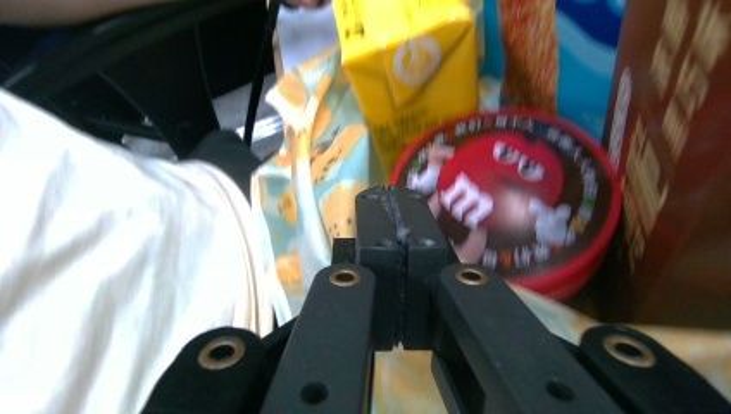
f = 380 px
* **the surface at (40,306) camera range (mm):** 154
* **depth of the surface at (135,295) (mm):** 178
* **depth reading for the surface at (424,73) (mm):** 115
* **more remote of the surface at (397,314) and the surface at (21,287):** surface at (21,287)
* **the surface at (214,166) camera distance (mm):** 318
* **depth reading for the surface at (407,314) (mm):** 81
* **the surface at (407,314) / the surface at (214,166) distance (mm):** 280
